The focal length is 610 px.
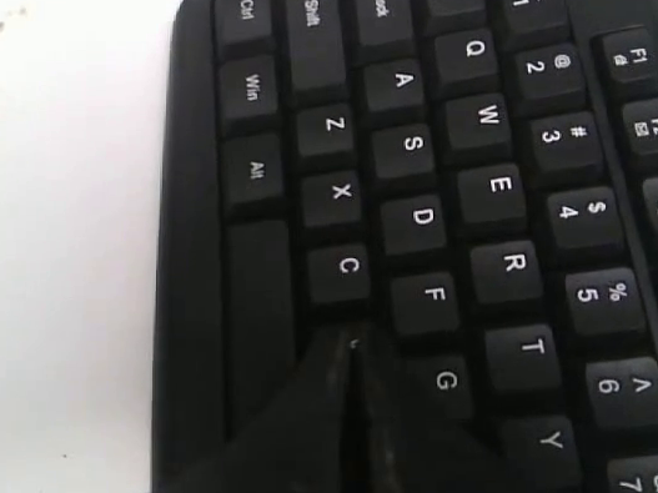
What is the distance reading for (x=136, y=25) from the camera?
0.657ft

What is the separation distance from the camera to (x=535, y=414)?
0.426ft

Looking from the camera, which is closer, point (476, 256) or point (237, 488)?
point (237, 488)

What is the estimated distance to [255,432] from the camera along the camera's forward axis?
80 millimetres

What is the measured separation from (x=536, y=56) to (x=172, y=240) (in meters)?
0.104

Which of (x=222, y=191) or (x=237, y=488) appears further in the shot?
(x=222, y=191)

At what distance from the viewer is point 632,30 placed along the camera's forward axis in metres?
0.151

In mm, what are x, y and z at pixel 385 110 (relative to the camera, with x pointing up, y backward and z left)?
(35, -156, -14)

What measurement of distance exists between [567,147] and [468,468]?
9.8 cm

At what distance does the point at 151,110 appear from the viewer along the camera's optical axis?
0.624ft

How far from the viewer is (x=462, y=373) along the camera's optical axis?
0.134 meters

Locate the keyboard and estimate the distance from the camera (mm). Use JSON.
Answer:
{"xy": [496, 200], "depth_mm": 144}

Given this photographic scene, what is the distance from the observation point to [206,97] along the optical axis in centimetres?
17.3

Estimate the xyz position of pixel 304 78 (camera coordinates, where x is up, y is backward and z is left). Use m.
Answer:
(0.045, -0.164, 0.007)

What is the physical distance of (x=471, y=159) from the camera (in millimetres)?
149

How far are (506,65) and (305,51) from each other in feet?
0.174

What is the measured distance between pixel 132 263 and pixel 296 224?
0.177ft

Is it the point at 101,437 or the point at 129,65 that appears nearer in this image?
the point at 101,437
